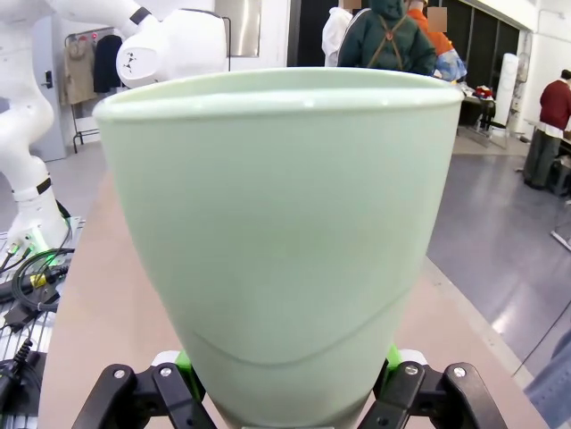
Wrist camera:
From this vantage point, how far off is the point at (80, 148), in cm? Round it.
338 cm
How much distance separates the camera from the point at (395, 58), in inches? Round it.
64 in
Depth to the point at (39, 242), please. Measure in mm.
656 mm
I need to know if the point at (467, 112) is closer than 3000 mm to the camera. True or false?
false
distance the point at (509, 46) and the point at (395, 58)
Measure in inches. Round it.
210 in
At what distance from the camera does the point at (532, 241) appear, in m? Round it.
2.17 m
